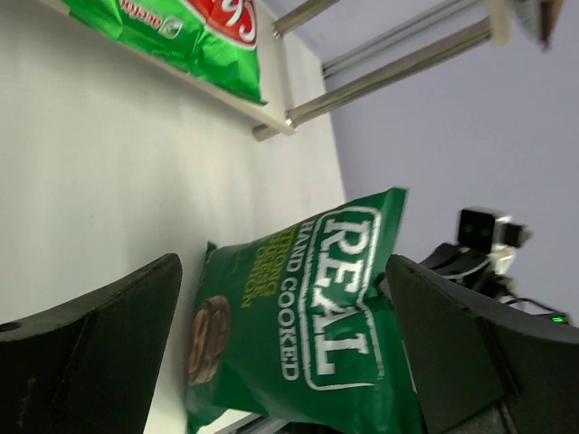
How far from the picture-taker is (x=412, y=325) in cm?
12.2

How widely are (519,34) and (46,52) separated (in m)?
0.814

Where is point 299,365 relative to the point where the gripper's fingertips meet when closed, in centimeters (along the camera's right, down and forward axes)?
(0.8, 8.1, 9.4)

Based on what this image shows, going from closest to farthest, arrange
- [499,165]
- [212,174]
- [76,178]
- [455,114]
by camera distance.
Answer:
1. [76,178]
2. [212,174]
3. [499,165]
4. [455,114]

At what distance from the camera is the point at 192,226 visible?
39.9 cm

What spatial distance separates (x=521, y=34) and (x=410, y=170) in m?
0.337

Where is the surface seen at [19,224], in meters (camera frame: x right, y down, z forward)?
(-0.200, 0.003, 0.257)

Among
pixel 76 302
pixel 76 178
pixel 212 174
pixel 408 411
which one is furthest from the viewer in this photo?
pixel 212 174

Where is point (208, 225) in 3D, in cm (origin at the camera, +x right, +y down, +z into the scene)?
(-9.8, 0.6, 42.1)

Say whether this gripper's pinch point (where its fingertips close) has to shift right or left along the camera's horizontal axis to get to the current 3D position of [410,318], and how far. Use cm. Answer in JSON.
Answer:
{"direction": "right", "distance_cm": 4.4}

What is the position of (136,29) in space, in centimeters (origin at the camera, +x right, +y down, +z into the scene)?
(-11.9, -14.7, 26.8)

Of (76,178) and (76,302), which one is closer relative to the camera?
(76,302)

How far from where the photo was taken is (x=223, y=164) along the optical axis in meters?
0.474

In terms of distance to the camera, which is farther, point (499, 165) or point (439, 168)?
point (439, 168)

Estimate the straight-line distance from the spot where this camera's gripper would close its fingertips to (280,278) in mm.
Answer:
130

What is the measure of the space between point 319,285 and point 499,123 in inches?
25.66

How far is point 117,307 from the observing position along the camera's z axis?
9.4 cm

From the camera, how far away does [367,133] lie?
866 mm

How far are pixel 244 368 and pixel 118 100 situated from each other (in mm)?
288

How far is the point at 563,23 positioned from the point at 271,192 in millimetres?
647

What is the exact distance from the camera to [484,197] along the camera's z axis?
71.3 centimetres

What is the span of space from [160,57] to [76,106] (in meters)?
0.092

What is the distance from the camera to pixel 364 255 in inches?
10.29

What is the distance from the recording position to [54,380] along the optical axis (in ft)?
0.226

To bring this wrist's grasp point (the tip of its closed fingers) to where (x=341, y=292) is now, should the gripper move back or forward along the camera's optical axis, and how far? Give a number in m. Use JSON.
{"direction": "forward", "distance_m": 0.106}

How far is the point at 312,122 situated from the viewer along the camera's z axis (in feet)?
2.493

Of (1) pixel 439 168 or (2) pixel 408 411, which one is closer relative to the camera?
(2) pixel 408 411
